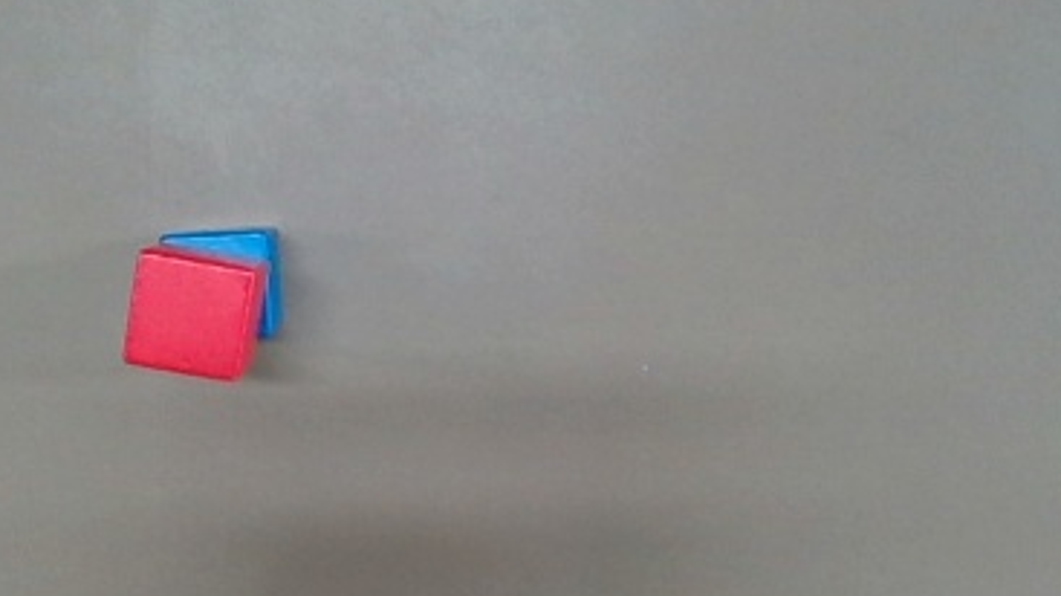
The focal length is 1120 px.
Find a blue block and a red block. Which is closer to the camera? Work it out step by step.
Blue block: pixel (255, 244), depth ≈ 51.1 cm
Red block: pixel (192, 322), depth ≈ 45.8 cm
Depths: 45.8 < 51.1
Closer to the camera: red block
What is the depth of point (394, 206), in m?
0.553
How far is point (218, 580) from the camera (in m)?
0.580
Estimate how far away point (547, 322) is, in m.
0.561
